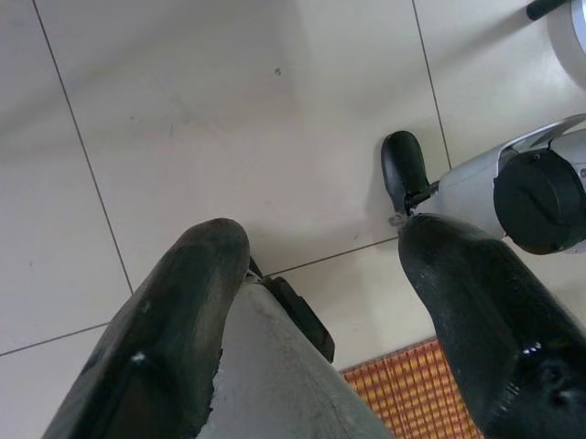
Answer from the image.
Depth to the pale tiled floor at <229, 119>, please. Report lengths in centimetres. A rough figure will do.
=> About 60 cm from the camera.
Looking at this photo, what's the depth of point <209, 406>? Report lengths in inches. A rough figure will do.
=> Close to 3 in.
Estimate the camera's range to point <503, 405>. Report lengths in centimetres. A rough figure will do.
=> Estimated at 6 cm.
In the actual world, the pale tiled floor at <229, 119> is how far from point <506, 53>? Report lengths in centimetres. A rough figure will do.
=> The distance is about 49 cm.
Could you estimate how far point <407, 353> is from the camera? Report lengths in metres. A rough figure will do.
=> 0.68 m or so.
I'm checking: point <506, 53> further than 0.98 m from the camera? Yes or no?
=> No
